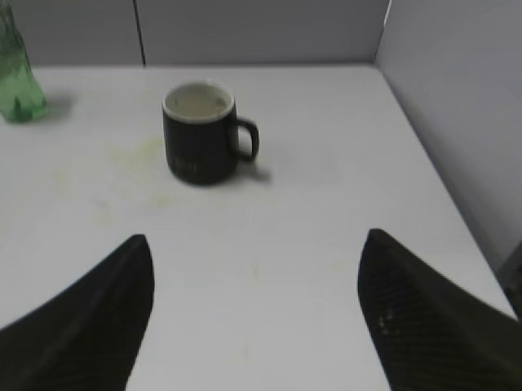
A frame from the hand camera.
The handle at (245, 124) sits 33.2 cm from the gripper's fingertips.
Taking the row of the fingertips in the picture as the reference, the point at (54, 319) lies below it.
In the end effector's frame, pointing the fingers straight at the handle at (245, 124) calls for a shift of 0.8 cm left and 5.2 cm down.
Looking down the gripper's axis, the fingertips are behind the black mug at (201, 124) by 30.4 cm.
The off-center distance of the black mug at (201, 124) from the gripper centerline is 5.4 cm left.
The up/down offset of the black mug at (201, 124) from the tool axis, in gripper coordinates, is 4.5 cm down.
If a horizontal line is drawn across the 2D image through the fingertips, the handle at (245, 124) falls above it.
